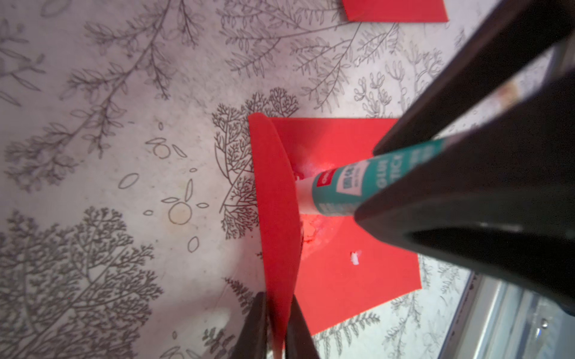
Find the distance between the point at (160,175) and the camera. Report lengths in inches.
3.3
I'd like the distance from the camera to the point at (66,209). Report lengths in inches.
2.8
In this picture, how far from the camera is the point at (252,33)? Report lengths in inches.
3.9
